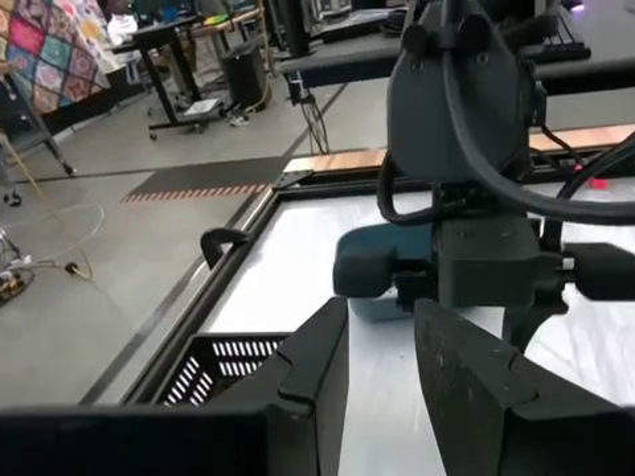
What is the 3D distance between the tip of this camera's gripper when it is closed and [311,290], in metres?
0.406

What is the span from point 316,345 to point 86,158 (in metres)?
4.977

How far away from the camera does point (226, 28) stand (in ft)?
14.360

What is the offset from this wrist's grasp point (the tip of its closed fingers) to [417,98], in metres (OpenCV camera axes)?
(0.028, -0.083, 0.081)

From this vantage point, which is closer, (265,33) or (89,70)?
(265,33)

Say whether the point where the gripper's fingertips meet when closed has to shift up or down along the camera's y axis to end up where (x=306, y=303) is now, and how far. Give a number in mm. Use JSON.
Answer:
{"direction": "down", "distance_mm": 55}

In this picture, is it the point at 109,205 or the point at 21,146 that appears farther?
the point at 21,146

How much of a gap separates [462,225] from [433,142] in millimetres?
54

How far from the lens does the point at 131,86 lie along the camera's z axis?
5707mm

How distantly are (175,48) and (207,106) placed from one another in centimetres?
59.3

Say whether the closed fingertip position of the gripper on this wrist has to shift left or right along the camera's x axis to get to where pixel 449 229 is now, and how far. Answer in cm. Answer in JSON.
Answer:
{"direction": "right", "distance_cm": 5.3}

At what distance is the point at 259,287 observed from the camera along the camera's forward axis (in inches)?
21.33

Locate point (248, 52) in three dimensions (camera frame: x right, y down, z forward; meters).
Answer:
(-0.648, -1.752, 4.088)

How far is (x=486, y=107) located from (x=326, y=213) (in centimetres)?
47.7

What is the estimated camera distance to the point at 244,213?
2579 millimetres

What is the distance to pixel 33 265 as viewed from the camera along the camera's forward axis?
2.685 metres

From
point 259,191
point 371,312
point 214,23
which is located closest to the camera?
point 371,312

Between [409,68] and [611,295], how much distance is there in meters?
0.173

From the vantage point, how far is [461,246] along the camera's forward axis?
20.5cm

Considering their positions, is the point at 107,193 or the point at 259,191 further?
the point at 107,193

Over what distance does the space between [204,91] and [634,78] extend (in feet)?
15.519

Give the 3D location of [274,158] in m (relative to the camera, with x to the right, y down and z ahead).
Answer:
(-0.314, -0.594, 3.219)

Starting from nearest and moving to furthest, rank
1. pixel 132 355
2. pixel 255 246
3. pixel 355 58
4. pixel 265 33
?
1. pixel 255 246
2. pixel 355 58
3. pixel 132 355
4. pixel 265 33

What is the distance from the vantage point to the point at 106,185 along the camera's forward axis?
358.8cm

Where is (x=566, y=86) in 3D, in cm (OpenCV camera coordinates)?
(47.5, -28.9, 78.5)

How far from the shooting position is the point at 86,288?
2.323 meters

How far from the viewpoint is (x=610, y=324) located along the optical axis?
1.194 ft
